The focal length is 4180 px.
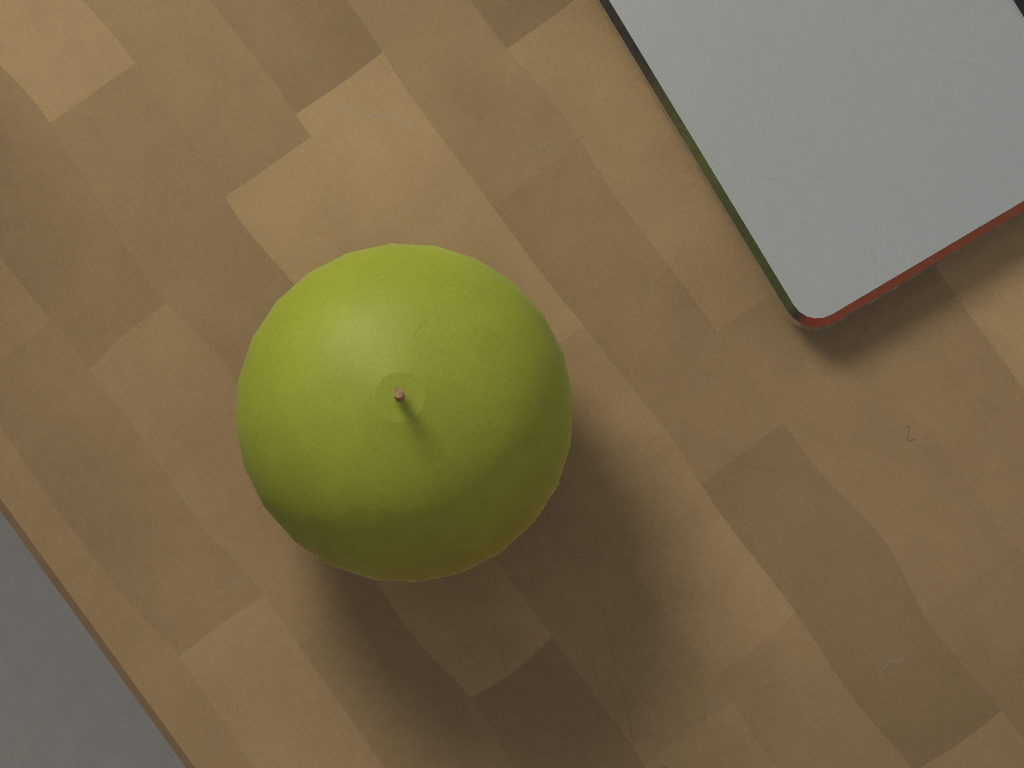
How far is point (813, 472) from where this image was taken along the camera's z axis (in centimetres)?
106.8

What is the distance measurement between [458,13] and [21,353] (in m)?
0.143

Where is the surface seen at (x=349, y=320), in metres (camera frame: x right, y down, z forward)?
(-0.039, -0.015, 1.001)

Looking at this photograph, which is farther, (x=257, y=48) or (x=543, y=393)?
(x=257, y=48)

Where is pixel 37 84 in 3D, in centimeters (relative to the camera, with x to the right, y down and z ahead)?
(-12.3, -7.7, 108.0)

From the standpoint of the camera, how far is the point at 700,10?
106.9 cm

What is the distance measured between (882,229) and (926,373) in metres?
0.039

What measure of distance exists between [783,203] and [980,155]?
0.052m

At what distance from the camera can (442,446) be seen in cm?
99.4

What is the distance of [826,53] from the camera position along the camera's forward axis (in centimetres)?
106.8

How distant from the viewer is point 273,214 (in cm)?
107.6

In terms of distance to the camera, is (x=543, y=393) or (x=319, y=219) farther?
(x=319, y=219)

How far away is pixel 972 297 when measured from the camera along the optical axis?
1.073m

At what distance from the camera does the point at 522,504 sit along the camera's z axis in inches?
39.84

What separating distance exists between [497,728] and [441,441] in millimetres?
101

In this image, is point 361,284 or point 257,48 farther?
point 257,48

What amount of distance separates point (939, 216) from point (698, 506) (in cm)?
9.6

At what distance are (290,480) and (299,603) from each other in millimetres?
69

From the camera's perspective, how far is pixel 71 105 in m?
1.080

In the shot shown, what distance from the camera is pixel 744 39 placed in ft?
3.505

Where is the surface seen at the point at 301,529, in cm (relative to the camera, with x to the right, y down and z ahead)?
(-5.1, 3.5, 101.3)
